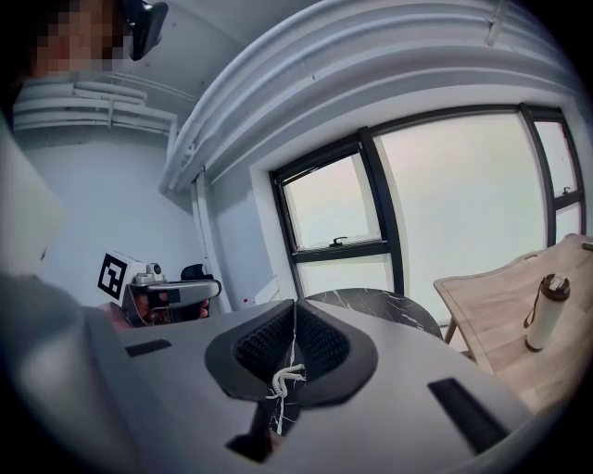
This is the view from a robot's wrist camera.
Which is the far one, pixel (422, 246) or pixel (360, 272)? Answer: pixel (360, 272)
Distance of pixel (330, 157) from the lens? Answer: 1016 millimetres
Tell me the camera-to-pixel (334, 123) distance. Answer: 749 millimetres
